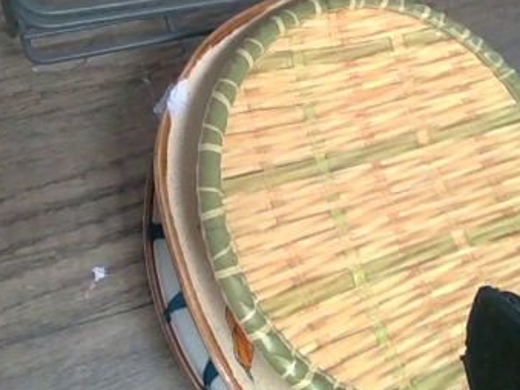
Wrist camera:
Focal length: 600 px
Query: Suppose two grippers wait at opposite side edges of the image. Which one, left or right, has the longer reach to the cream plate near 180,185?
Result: right
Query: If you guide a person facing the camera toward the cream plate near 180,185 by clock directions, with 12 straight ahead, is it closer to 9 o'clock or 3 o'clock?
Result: 3 o'clock
